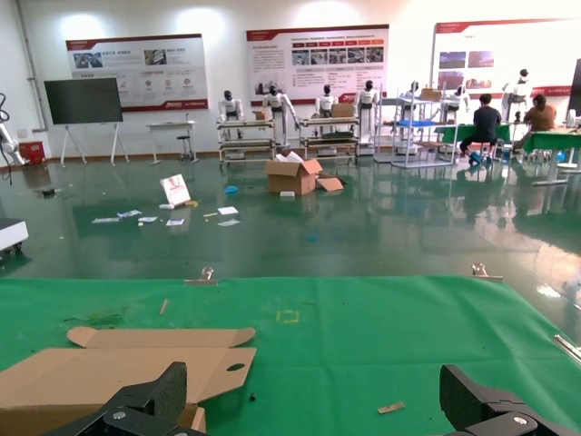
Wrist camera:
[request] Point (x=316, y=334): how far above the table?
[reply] approximately 0 millimetres
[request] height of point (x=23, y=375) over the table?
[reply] approximately 30 millimetres
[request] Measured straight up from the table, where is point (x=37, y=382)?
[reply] approximately 31 millimetres
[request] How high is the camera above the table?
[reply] approximately 339 millimetres
